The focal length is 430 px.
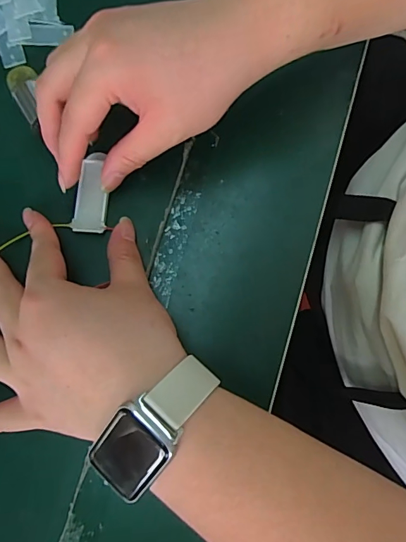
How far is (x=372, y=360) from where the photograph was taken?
33.0cm

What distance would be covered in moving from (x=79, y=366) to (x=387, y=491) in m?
0.170

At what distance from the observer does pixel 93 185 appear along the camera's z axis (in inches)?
11.46

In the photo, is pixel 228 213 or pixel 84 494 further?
pixel 228 213

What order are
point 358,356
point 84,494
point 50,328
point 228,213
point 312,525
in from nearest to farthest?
point 312,525
point 50,328
point 84,494
point 228,213
point 358,356

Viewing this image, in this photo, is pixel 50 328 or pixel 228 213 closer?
pixel 50 328

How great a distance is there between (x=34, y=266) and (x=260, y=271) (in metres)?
0.139

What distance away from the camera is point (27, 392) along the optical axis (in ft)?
0.770

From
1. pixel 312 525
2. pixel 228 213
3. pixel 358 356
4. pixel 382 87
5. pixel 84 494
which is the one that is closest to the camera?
pixel 312 525

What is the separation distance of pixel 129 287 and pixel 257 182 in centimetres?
11.8

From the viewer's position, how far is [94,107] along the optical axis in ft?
0.763

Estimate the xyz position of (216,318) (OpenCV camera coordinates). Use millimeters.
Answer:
(9, 31, 278)

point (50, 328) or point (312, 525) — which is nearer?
point (312, 525)

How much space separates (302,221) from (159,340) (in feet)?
0.451

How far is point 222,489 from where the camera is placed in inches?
7.28

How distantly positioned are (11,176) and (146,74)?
12.9 centimetres

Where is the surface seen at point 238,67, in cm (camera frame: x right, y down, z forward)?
(1.9, -11.0, 23.5)

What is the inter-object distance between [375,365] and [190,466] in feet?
0.645

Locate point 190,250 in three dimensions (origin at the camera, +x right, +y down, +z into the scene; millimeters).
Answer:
(-8, -14, 286)

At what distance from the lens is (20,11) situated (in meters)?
0.318

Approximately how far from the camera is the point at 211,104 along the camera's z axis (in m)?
0.245

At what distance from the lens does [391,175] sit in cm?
34.5

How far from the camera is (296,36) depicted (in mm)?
232
